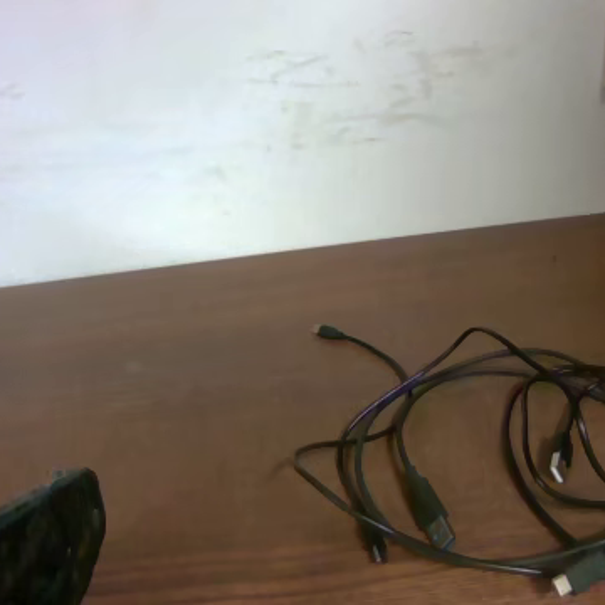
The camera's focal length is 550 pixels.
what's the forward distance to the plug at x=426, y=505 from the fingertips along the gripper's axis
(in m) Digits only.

0.147

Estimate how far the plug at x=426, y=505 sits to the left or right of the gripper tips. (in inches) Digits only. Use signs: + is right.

1.1

